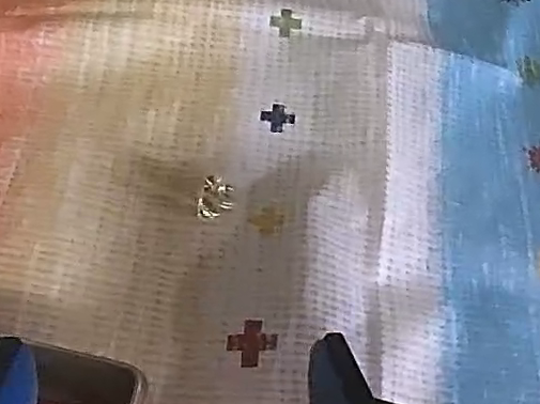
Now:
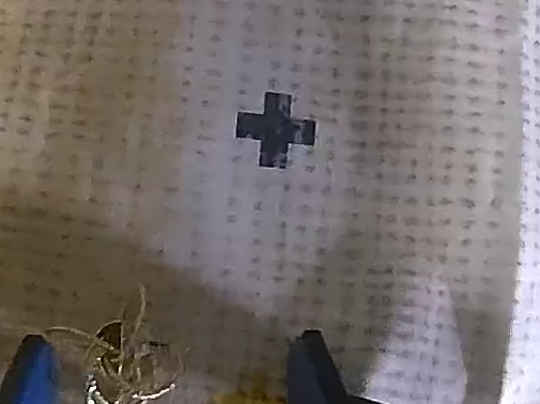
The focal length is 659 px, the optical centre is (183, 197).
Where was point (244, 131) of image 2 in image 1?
[263, 118]
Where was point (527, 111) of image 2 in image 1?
[391, 107]
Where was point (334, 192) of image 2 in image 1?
[303, 142]
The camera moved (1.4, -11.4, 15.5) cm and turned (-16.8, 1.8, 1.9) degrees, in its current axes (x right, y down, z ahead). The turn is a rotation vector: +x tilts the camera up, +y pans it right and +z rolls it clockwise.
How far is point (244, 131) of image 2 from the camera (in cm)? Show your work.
Match in image 1: (263, 118)
Lens distortion: small
Without the rotation = (263, 118) rotated by (16.8, -1.8, -1.9) degrees = (241, -93)
Disparity in y = -93 − 131 = -224 px
Pixels from centre = -93 − 197 = -290 px
Depth = (focal length × move down − pixels from centre × move ahead) / disparity = (659 × (-11.4) − (-290) × 15.5) / (-224) = (-7512.6 − (-4495)) / (-224) = -3017.6 / (-224) = 13.5 cm
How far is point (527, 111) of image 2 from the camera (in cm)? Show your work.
Match in image 1: (391, 107)
Lens distortion: too large to triangulate
Depth ≈ 13.0 cm
